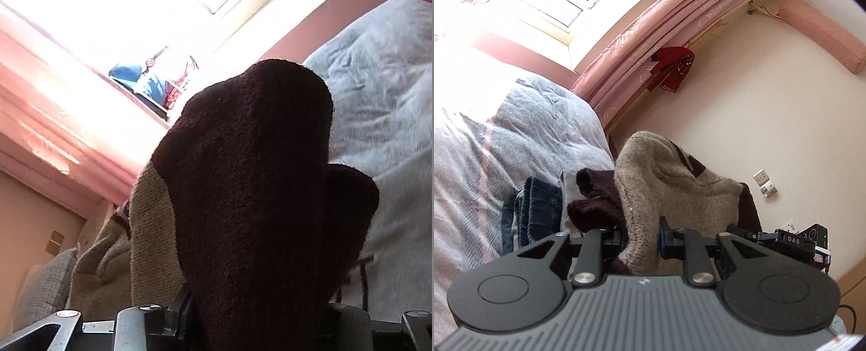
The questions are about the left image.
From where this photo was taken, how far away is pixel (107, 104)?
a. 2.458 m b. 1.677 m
b
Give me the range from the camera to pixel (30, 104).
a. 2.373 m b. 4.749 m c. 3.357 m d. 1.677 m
d
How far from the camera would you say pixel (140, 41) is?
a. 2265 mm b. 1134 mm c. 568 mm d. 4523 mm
a
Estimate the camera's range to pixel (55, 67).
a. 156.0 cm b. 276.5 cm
a
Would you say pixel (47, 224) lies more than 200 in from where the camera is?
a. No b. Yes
a
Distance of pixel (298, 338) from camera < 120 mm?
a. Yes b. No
a
